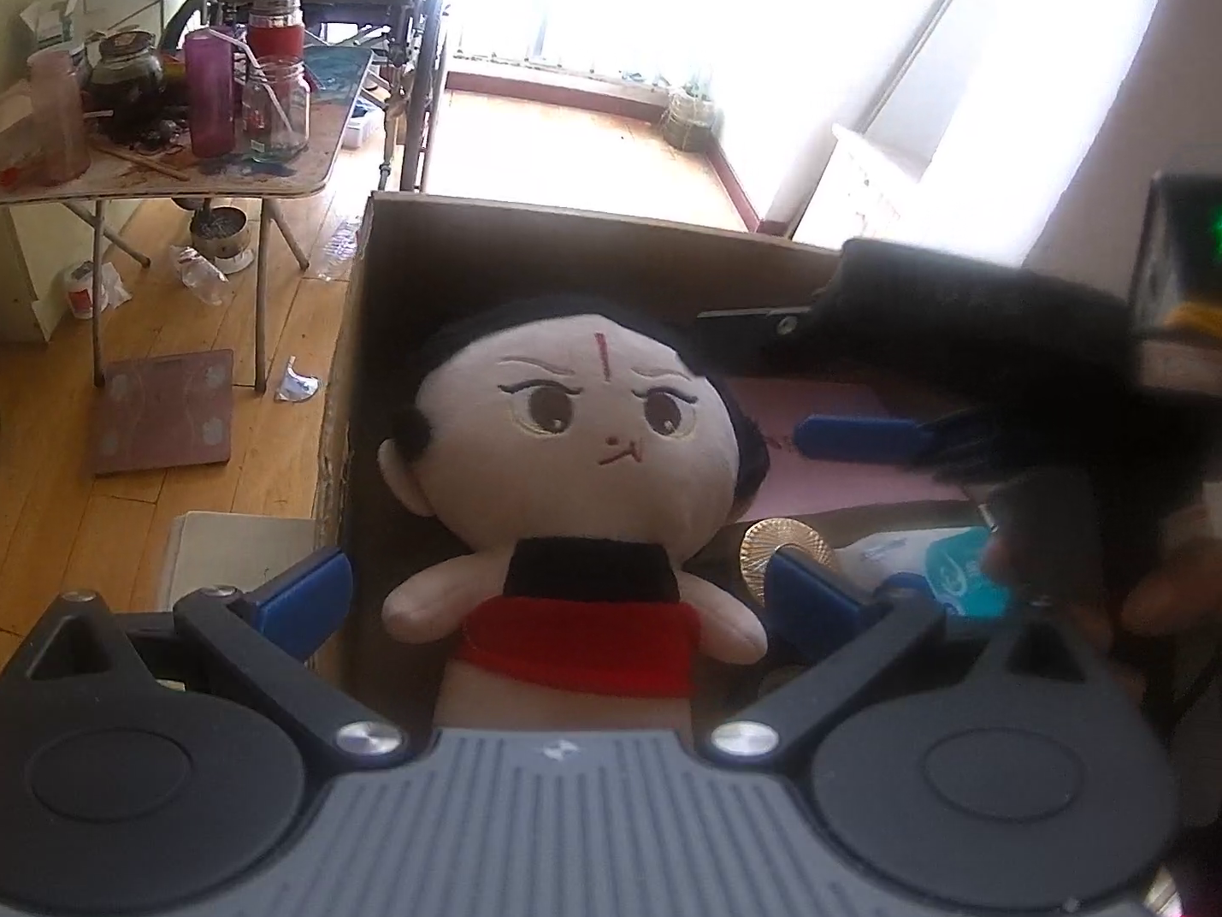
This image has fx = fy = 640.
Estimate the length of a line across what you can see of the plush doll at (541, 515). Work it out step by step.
Actual size ≈ 12.3 cm
Edge pixels: (418, 514), (733, 517)
Size in pixels = √((733 - 418)² + (517 - 514)²) = 315 px
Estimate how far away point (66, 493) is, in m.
0.863
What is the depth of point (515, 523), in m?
0.216
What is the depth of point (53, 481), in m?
0.868
